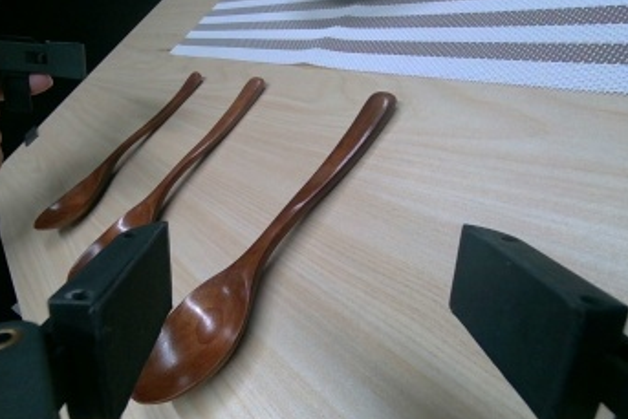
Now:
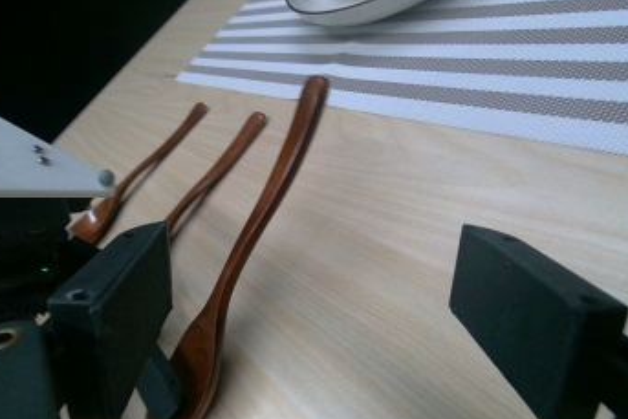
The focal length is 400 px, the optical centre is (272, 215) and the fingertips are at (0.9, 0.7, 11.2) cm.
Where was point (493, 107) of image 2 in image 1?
[506, 58]
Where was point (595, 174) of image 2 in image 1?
[622, 118]
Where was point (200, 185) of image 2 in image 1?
[193, 153]
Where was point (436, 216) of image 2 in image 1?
[448, 171]
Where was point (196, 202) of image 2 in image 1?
[190, 169]
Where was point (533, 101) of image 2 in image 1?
[547, 49]
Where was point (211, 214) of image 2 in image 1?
[206, 182]
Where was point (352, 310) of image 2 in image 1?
[358, 270]
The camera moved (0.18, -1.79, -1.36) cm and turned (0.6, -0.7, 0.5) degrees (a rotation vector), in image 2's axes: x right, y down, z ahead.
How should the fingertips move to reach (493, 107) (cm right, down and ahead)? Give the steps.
Same point in image 1: (506, 58)
Lens distortion: small
Corrected for the turn = (506, 58) rotated by (-0.6, 0.7, -0.5) degrees = (510, 60)
Parallax in y = 60 - 107 = -47 px
Pixels from centre = 60 - 215 = -155 px
Depth = (focal length * move down - pixels from centre * move ahead) / parallax = (400 * (-1.79) - (-155) * (-1.36)) / (-47) = (-716 - 210.8) / (-47) = -926.8 / (-47) = 19.7 cm
Right of the camera = (x - centre x) * depth / focal length = (493 - 272) * 19.7 / 400 = 10.9 cm
Down from the camera = (y - centre y) * depth / focal length = (107 - 215) * 19.7 / 400 = -5.3 cm
From the fingertips = (right, down, depth) - fingertips = (10.9, -5.3, 19.7) - (0.9, 0.7, 11.2) = (10.0, -6.0, 8.5) cm
Between the fingers? no
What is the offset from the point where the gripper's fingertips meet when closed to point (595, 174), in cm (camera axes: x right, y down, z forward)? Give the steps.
Same point in image 1: (622, 118)
Lens distortion: small
Corrected for the turn = (622, 118) rotated by (-0.6, 0.7, -0.5) degrees = (629, 118)
Parallax in y = 118 - 174 = -56 px
Pixels from centre = 118 - 215 = -97 px
Depth = (focal length * move down - pixels from centre * move ahead) / parallax = (400 * (-1.79) - (-97) * (-1.36)) / (-56) = (-716 - 131.92) / (-56) = -847.92 / (-56) = 15.1 cm
Right of the camera ~ 12.4 cm
Down from the camera ~ -1.6 cm
From the fingertips = (right, down, depth) - fingertips = (12.4, -1.6, 15.1) - (0.9, 0.7, 11.2) = (11.5, -2.3, 3.9) cm
Between the fingers? no
